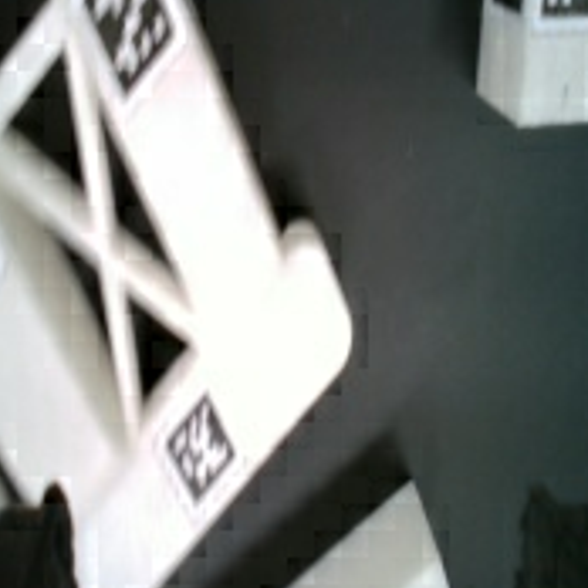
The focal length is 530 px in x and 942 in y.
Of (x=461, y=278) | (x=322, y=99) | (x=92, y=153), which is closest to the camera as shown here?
(x=92, y=153)

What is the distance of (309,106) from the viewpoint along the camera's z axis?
0.204 meters

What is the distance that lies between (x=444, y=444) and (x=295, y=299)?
0.309 feet

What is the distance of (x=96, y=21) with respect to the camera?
15.7cm

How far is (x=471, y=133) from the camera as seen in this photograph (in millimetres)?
217

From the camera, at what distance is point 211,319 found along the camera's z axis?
0.628 ft

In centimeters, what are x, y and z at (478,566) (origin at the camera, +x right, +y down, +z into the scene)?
(8.9, 7.4, 26.9)

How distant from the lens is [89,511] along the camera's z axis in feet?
0.656

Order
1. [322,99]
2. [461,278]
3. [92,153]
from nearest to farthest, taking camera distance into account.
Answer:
[92,153]
[322,99]
[461,278]

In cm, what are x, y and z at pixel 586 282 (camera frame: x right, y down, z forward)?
(12.8, -0.3, 24.2)

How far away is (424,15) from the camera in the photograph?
0.203 metres

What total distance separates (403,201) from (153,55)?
0.107 metres

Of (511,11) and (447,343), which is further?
(447,343)

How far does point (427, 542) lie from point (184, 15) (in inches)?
6.12

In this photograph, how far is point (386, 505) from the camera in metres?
0.250

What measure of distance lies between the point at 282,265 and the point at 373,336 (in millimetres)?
57

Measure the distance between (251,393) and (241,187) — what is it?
1.90 inches

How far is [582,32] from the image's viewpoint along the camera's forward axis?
0.182m

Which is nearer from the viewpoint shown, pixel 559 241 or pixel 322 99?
pixel 322 99

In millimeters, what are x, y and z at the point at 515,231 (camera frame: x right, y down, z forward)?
(93, -15, 230)

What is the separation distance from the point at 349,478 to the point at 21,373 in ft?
0.456

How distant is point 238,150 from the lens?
6.93 inches

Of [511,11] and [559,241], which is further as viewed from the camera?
[559,241]
